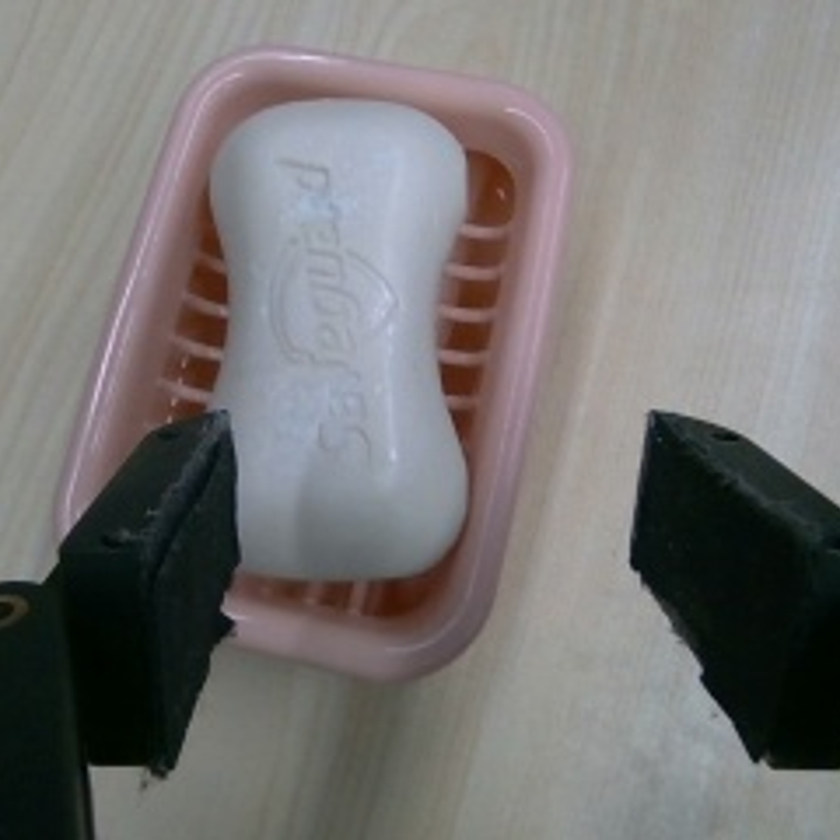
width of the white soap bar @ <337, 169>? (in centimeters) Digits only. 3.7
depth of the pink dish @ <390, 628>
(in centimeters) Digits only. 13.7
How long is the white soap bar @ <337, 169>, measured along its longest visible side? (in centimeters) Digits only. 8.7
